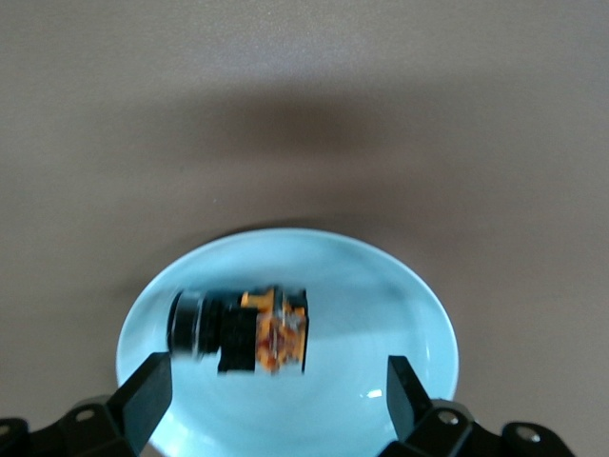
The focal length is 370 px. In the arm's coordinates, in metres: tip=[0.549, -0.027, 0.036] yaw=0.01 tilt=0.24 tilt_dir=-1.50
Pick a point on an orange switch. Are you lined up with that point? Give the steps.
Orange switch: at (250, 329)
Spot straight below the gripper: (283, 341)
Offset right in the picture ≈ -0.016 m
Offset up in the picture ≈ 0.006 m
Picture right, in the arm's axes = (cos(yaw), sin(yaw)) = (cos(0.01), sin(0.01)) = (1.000, 0.010)
Picture up, in the arm's axes = (-sin(yaw), cos(yaw)) = (-0.010, 1.000)
Move = offset right × picture right + offset up × picture up = -0.016 × (1.000, 0.010) + 0.006 × (-0.010, 1.000) = (-0.016, 0.006) m
Goal = tip + move = (0.549, -0.027) + (-0.016, 0.006) = (0.533, -0.021) m
Length of the move = √((-0.016)² + 0.006²) = 0.017 m
Lined up (within 0.02 m)? 0.017 < 0.02, so yes
